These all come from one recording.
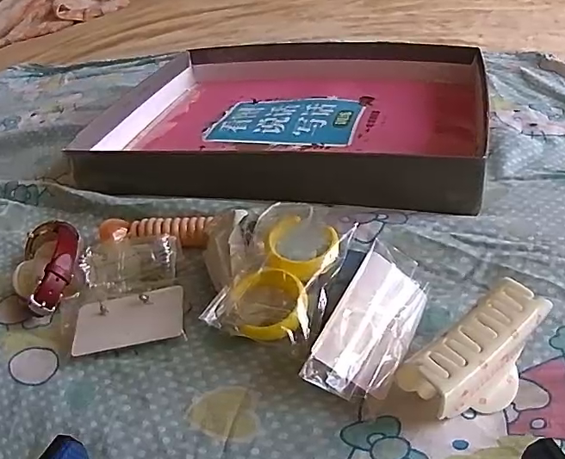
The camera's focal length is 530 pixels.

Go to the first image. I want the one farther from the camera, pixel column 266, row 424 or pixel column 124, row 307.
pixel column 124, row 307
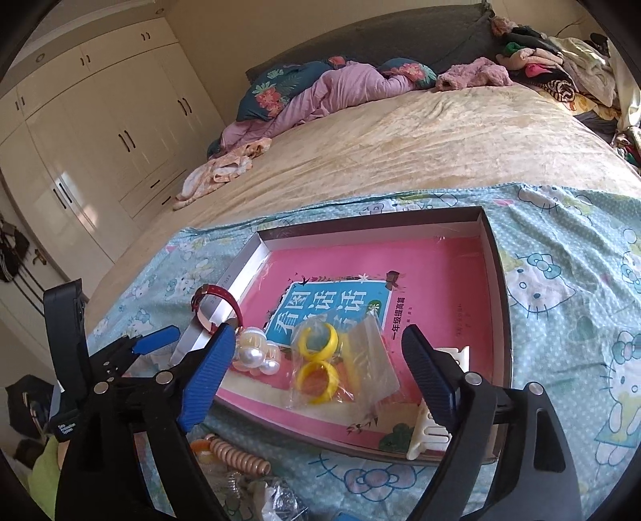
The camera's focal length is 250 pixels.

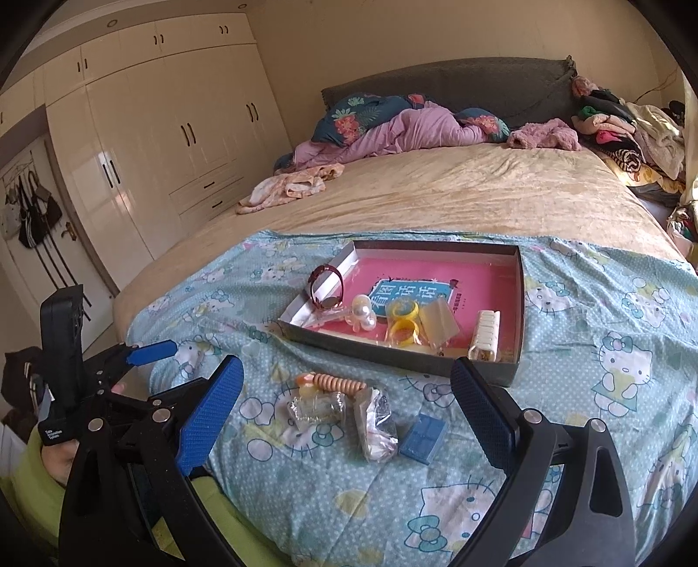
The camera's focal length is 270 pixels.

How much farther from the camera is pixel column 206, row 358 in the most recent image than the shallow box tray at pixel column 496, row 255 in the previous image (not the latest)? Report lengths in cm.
21.8
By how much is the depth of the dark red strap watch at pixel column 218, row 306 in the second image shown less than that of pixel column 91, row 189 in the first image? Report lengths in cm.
10.0
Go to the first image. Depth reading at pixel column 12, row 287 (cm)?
32.4
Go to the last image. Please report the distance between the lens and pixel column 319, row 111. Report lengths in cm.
231.2
